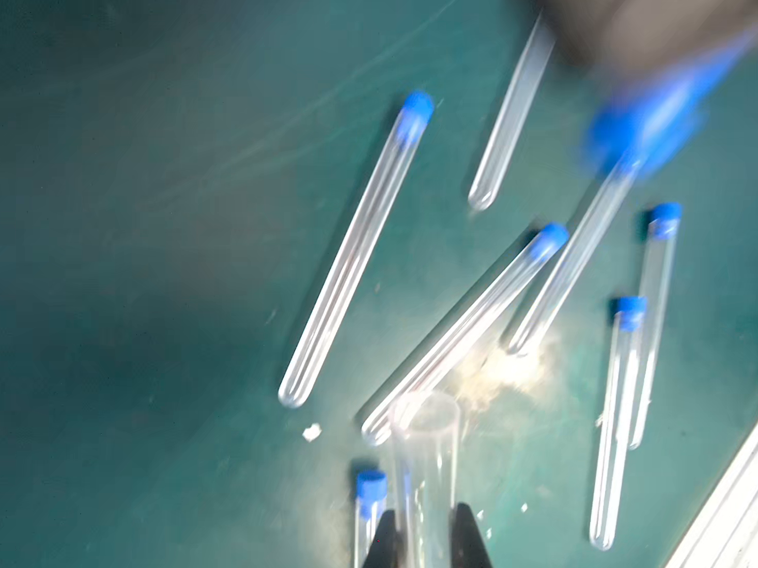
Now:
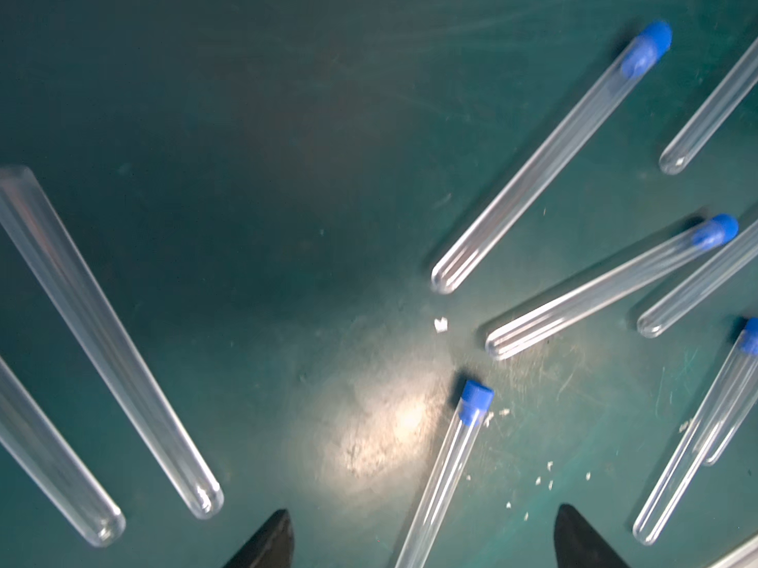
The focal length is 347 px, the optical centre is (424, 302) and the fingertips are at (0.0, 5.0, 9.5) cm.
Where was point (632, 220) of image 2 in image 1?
[469, 257]
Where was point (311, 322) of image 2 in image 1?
[171, 488]
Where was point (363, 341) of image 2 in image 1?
[235, 482]
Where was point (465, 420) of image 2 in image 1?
[366, 516]
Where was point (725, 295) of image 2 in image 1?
[586, 285]
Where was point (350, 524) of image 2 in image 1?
out of view
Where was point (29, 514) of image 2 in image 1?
out of view
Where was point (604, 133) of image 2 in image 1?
[407, 196]
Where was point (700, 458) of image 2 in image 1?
[623, 444]
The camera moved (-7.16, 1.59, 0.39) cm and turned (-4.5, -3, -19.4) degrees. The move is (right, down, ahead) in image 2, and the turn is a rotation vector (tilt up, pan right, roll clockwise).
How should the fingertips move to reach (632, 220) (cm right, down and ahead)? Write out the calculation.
In image 1: (469, 257)
Lens distortion: small
Without the rotation = (469, 257) rotated by (4.5, 3, 19.4) degrees = (505, 250)
Disparity in x = 505 − 632 = -127 px
Pixels from centre = 505 − 424 = 81 px
Depth = (focal length × move right − pixels from centre × move ahead) / disparity = (347 × (-7.16) − 81 × 0.39) / (-127) = (-2484.52 − 31.59) / (-127) = -2516.11 / (-127) = 19.8 cm
Right of the camera ≈ 11.9 cm
Down from the camera ≈ -4.4 cm
From the fingertips = (right, down, depth) − fingertips = (11.9, -4.4, 19.8) − (0.0, 5.0, 9.5) = (11.9, -9.4, 10.3) cm
Between the fingers? no
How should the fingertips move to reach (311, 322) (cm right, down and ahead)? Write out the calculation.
In image 1: (171, 488)
Lens distortion: small
Without the rotation = (171, 488) rotated by (4.5, 3, 19.4) degrees = (165, 364)
Disparity in x = 165 − 311 = -146 px
Pixels from centre = 165 − 424 = -259 px
Depth = (focal length × move right − pixels from centre × move ahead) / disparity = (347 × (-7.16) − (-259) × 0.39) / (-146) = (-2484.52 − (-101.01)) / (-146) = -2383.51 / (-146) = 16.3 cm
Right of the camera = (x − centre x) × depth / focal length = (311 − 424) × 16.3 / 347 = -5.3 cm
Down from the camera = (y − centre y) × depth / focal length = (322 − 302) × 16.3 / 347 = 0.9 cm
From the fingertips = (right, down, depth) − fingertips = (-5.3, 0.9, 16.3) − (0.0, 5.0, 9.5) = (-5.3, -4.1, 6.8) cm
Between the fingers? no
